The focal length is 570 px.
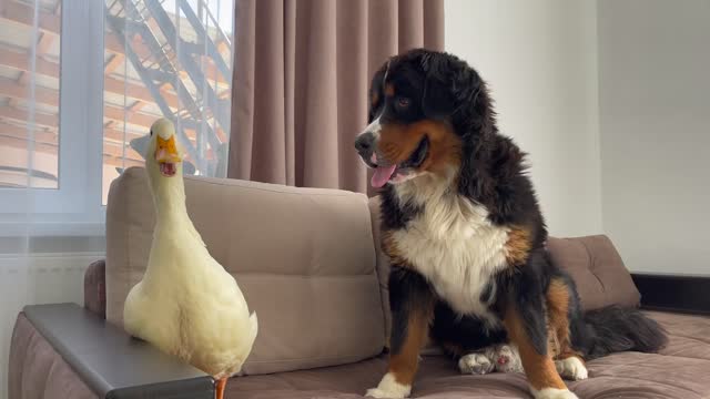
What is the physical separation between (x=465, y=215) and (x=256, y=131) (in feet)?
2.58

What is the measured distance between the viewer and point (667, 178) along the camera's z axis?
9.81ft

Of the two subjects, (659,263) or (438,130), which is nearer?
(438,130)

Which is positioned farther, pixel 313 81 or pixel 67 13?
pixel 313 81

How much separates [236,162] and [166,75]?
1.08ft

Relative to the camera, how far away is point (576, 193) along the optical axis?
321 centimetres

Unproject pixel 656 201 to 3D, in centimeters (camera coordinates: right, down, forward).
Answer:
(161, 1, 304)

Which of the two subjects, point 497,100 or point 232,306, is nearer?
point 232,306

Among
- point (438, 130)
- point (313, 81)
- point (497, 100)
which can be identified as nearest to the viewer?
point (438, 130)

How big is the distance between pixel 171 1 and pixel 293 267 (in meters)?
0.90

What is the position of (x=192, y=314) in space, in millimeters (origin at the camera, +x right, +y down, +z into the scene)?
(-231, 163, 810)

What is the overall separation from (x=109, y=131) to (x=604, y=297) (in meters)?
1.79

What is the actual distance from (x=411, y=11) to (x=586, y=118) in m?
1.62

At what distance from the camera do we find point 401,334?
1.24m

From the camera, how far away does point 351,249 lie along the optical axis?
4.93ft

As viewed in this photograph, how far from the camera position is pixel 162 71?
1669 millimetres

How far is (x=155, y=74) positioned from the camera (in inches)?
65.4

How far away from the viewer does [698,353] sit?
5.22 feet

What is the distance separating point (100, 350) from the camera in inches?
31.7

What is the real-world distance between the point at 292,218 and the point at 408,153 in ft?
1.16

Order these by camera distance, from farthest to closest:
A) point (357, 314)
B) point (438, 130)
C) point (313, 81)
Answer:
1. point (313, 81)
2. point (357, 314)
3. point (438, 130)

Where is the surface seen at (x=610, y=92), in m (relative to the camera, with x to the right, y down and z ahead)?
(1.47, -0.61, 3.27)

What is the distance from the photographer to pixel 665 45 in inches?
119
